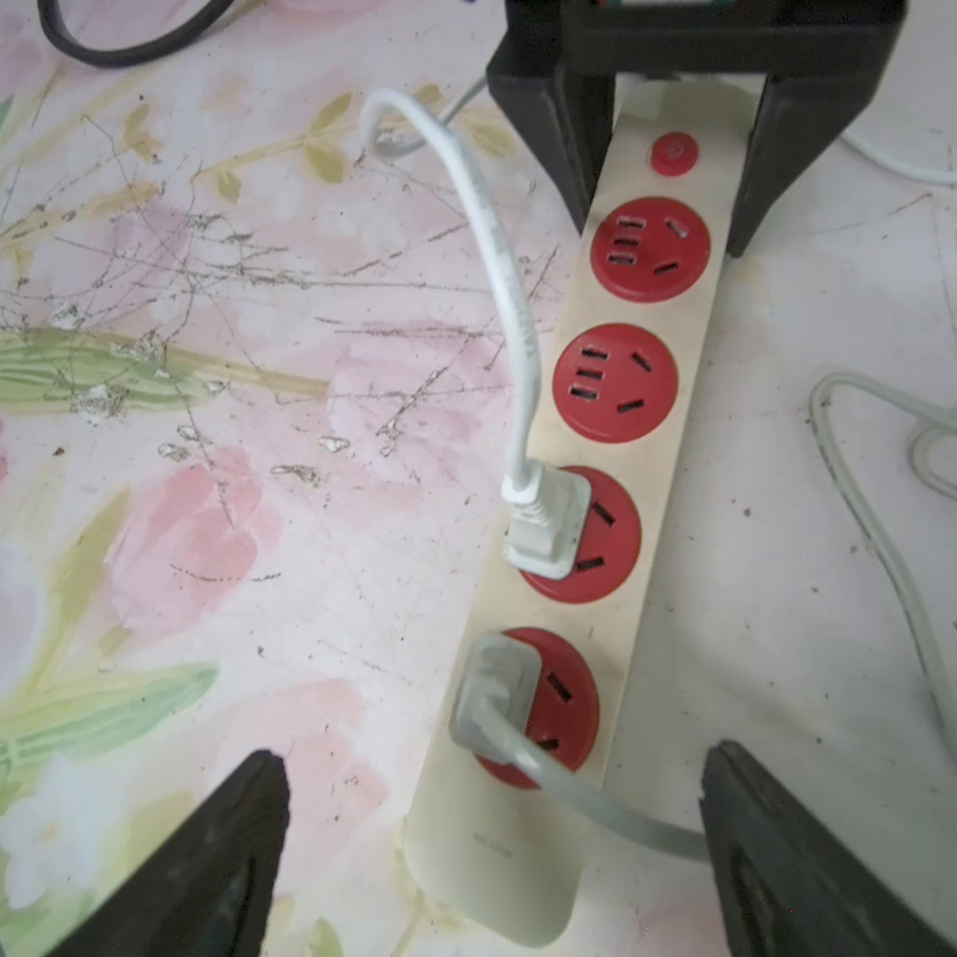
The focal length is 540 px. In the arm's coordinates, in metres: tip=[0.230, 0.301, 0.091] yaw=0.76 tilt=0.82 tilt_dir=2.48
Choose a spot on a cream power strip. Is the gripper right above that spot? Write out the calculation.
Cream power strip: pixel (518, 862)
Where the gripper would land: (505, 761)
Offset right in the image ≈ -0.001 m
Offset up in the image ≈ -0.025 m
Image right, in the arm's axes = (cos(yaw), sin(yaw)) = (cos(0.76), sin(0.76)) = (0.725, 0.689)
Image up, in the arm's axes = (-sin(yaw), cos(yaw)) = (-0.689, 0.725)
Move = offset right · image right + offset up · image up = -0.001 · (0.725, 0.689) + (-0.025) · (-0.689, 0.725) = (0.017, -0.019) m
New position = tip + move = (0.230, 0.301) + (0.017, -0.019) = (0.247, 0.282) m
Distance to move = √(0.017² + (-0.019)²) = 0.025 m
Lined up (within 0.02 m)? 0.025 ≥ 0.02, so no
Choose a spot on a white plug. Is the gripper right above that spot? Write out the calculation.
White plug: pixel (547, 526)
Where the gripper would land: (505, 761)
Offset right in the image ≈ 0.010 m
Offset up in the image ≈ 0.047 m
Image right, in the arm's axes = (cos(yaw), sin(yaw)) = (cos(0.76), sin(0.76)) = (0.725, 0.689)
Image up, in the arm's axes = (-sin(yaw), cos(yaw)) = (-0.689, 0.725)
Move = offset right · image right + offset up · image up = 0.010 · (0.725, 0.689) + 0.047 · (-0.689, 0.725) = (-0.025, 0.041) m
New position = tip + move = (0.230, 0.301) + (-0.025, 0.041) = (0.205, 0.342) m
Distance to move = √((-0.025)² + 0.041²) = 0.048 m
Lined up (within 0.02 m)? 0.048 ≥ 0.02, so no
